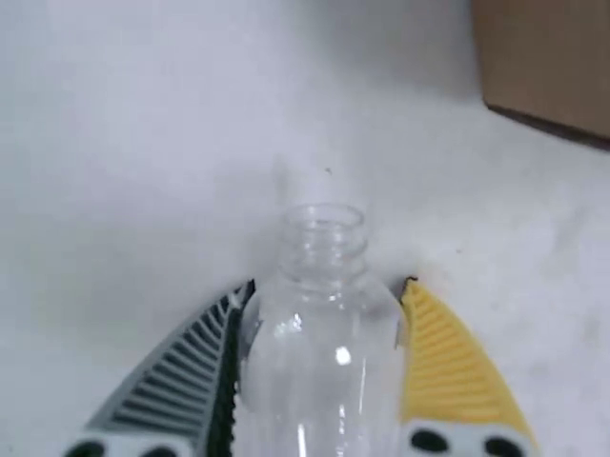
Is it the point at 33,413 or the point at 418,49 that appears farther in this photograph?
the point at 33,413

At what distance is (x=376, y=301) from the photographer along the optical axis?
0.14m

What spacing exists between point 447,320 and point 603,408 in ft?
0.20

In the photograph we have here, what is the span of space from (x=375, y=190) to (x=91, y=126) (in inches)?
3.00

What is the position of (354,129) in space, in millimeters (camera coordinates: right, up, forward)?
(12, 26, 110)

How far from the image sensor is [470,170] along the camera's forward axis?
0.11 metres

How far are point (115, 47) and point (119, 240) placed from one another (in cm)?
5.2

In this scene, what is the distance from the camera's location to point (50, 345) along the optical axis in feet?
0.45

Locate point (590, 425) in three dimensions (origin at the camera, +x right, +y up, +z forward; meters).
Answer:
(0.094, -0.064, 0.141)

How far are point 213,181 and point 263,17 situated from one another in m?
0.04

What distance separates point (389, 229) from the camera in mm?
120

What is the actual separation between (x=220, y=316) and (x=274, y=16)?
8.5 cm

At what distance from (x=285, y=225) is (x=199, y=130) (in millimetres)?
34

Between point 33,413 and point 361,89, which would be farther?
point 33,413

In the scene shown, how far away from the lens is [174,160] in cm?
11.5

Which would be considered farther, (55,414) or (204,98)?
(55,414)

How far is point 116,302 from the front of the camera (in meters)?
0.13

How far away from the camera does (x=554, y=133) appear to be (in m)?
0.11

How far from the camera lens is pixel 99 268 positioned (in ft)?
0.42

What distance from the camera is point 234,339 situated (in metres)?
0.13

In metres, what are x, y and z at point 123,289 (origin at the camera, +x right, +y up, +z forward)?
(-0.055, -0.018, 0.130)
